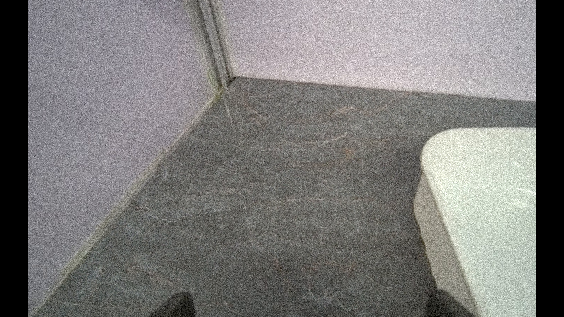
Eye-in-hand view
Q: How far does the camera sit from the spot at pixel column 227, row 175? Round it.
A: That's 11in.
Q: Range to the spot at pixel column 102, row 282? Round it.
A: About 8in from the camera.
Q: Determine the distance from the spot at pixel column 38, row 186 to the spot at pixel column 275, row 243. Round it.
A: The distance is about 8in.
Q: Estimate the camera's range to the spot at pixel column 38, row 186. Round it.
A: Its depth is about 9in.
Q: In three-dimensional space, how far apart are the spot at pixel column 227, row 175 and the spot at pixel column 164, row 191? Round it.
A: About 3in, straight-line.
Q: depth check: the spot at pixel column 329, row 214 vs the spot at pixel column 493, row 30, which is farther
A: The spot at pixel column 493, row 30 is further.
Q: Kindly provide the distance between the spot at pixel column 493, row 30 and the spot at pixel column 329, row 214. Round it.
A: Roughly 14in in a straight line.
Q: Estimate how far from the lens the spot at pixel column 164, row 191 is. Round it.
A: 11in.
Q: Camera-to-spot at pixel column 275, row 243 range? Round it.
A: Maybe 8in.
